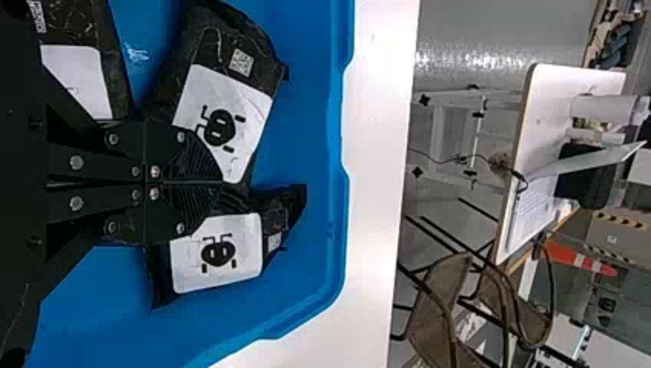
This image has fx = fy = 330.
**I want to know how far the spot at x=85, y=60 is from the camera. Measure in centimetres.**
Roughly 17 cm from the viewpoint.

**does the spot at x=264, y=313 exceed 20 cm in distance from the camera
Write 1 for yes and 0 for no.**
1

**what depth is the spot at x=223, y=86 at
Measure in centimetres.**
Approximately 21 cm.

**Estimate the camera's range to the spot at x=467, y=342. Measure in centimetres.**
Estimated at 339 cm.

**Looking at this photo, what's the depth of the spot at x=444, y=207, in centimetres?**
232 cm from the camera.

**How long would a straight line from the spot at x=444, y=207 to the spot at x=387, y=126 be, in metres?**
Looks like 2.07 m.

